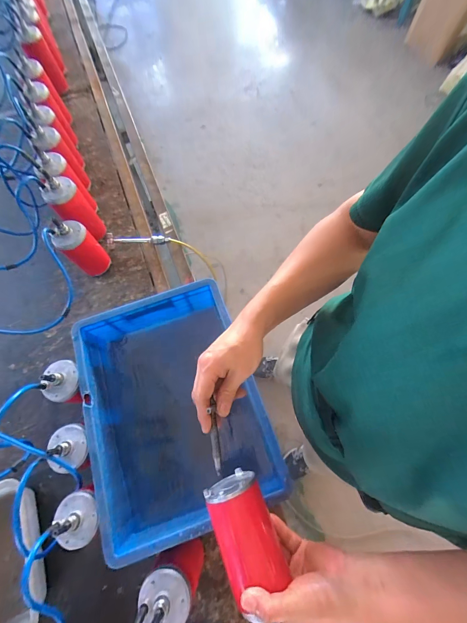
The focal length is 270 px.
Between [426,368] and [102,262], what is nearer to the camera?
[426,368]

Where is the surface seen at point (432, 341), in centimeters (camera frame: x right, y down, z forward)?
(15.2, 2.2, 21.0)

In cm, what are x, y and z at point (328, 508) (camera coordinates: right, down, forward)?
(40.1, 83.4, 117.0)

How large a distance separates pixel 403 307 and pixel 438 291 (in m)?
0.03

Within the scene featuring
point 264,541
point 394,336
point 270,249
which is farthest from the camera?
point 270,249

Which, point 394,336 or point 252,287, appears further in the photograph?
point 252,287

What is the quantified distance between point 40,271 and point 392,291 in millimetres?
811

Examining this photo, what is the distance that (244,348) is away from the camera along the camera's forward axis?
0.37 metres

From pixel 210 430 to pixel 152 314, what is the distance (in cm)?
28.8

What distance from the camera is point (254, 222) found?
174.7 cm

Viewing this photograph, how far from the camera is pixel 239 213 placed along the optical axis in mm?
1748

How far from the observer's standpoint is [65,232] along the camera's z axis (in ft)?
1.92

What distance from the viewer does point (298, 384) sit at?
0.50 metres

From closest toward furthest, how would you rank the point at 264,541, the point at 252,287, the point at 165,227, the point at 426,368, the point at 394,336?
the point at 426,368, the point at 394,336, the point at 264,541, the point at 165,227, the point at 252,287

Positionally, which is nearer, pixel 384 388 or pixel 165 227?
pixel 384 388

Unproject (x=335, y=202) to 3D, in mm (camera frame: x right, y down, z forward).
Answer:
(666, -722, 1763)

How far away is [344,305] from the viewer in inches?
17.37

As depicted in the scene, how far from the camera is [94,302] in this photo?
0.69 m

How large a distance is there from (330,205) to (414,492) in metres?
1.77

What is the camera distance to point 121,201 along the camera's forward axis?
79.6 centimetres

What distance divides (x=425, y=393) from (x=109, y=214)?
32.67 inches

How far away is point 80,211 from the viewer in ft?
2.23

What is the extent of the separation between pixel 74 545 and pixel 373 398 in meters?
0.48
